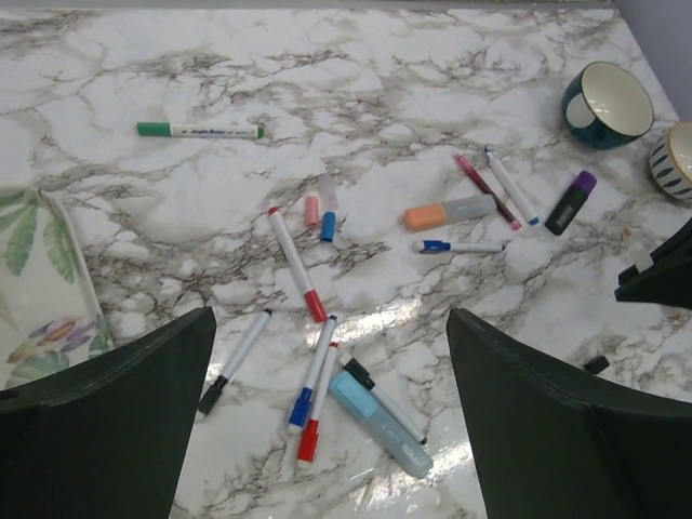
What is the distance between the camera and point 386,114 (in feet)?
1.67

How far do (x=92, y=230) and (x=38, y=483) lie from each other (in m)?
0.37

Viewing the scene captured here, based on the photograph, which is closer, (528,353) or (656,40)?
(528,353)

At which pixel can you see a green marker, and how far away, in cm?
(200, 130), 42.6 cm

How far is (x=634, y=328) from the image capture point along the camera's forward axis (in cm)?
50.7

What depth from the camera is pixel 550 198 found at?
536mm

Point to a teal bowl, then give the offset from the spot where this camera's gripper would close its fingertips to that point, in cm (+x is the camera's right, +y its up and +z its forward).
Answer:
[607, 103], offset (33.5, 22.4, 38.5)

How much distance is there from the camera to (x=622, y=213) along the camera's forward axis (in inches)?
22.13

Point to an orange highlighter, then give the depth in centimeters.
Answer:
(449, 212), 46.7 centimeters

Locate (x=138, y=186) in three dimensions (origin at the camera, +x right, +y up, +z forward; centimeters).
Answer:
(-20.0, 7.5, 40.1)

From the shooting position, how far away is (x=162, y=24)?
0.47 metres

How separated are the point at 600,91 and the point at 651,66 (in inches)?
11.86

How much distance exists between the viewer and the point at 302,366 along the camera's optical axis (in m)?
0.39

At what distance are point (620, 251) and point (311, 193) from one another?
40.3 centimetres

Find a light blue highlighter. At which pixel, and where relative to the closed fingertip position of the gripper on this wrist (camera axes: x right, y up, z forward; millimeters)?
(378,424), offset (33, -124, 229)

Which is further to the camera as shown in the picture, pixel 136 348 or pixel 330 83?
pixel 330 83

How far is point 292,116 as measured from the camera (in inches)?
18.58

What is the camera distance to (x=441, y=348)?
43.2cm

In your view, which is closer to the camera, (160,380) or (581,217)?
(160,380)

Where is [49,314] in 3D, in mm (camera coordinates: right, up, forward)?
(-246, -40, 343)

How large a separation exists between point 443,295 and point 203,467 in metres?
0.28
